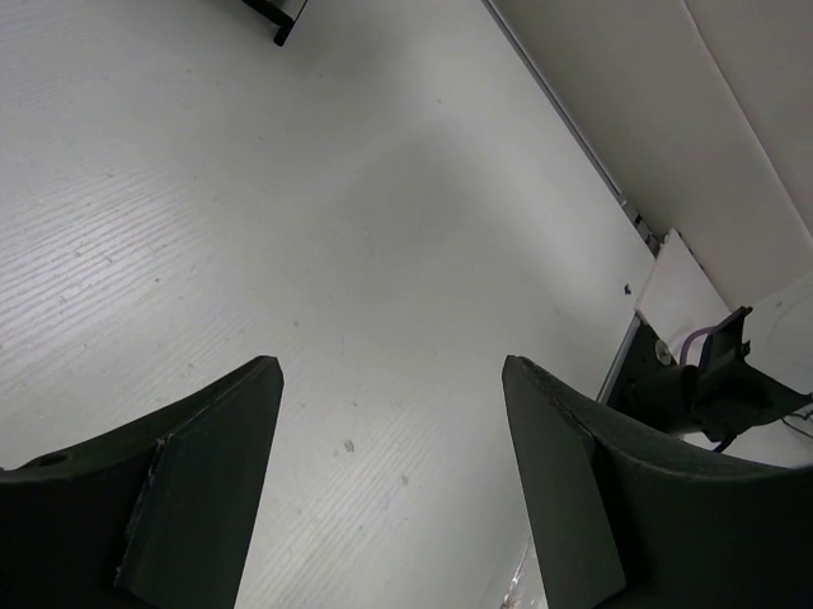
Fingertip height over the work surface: 160 millimeters.
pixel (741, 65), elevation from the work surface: 158 millimeters.
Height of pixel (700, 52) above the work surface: 133 millimeters.
